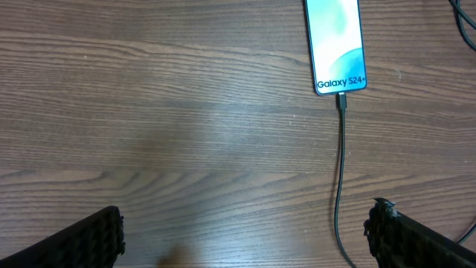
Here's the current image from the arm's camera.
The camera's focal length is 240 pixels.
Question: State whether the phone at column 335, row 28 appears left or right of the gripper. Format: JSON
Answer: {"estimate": "right"}

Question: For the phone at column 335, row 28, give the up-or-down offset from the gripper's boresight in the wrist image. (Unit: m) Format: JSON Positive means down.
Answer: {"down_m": -0.058}

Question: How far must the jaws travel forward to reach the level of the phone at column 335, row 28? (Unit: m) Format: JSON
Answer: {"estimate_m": 0.284}

